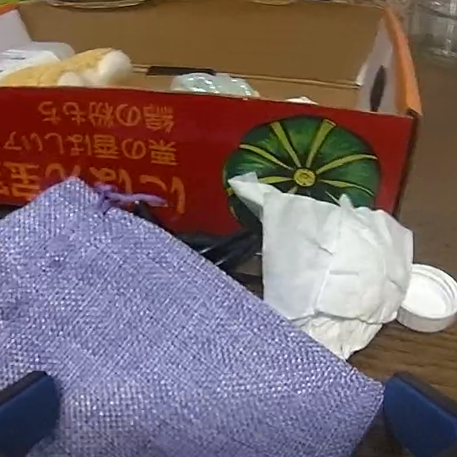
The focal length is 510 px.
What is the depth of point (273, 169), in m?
0.189
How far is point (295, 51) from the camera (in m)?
0.375
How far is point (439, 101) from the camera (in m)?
0.379
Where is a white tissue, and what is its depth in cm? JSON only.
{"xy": [336, 263], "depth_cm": 16.5}
